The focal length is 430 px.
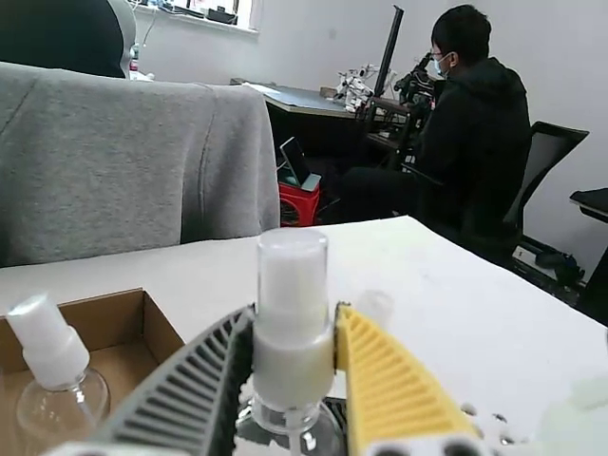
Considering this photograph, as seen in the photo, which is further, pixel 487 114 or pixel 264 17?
pixel 264 17

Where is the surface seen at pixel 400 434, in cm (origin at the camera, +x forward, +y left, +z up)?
(7.8, -1.7, -3.7)

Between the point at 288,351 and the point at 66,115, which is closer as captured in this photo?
the point at 288,351

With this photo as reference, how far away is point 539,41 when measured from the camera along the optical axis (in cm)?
249.6

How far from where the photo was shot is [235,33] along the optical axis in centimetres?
289.1

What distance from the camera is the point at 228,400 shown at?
0.090 m

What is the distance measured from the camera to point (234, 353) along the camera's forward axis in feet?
0.331

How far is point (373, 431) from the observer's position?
79 millimetres

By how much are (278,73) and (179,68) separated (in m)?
0.695

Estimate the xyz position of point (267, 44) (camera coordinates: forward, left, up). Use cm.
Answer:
(299.3, 26.1, 129.2)

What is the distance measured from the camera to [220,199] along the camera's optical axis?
654mm

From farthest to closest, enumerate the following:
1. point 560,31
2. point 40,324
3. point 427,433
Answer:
point 560,31
point 40,324
point 427,433

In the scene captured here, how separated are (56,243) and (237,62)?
2.709m

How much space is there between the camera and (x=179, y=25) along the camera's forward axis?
2.740 meters

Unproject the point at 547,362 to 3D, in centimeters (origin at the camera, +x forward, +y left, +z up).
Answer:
(53.3, -30.1, -16.4)

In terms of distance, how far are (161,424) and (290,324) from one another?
0.041 meters

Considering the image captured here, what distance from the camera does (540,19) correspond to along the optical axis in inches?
97.68

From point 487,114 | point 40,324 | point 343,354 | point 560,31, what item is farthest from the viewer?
point 560,31

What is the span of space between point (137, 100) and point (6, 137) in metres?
0.139

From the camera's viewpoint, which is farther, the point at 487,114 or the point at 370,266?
the point at 487,114

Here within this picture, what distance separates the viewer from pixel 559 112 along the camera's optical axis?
2413mm

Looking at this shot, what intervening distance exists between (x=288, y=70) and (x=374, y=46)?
0.701 m

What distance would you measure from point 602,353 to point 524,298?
126 millimetres
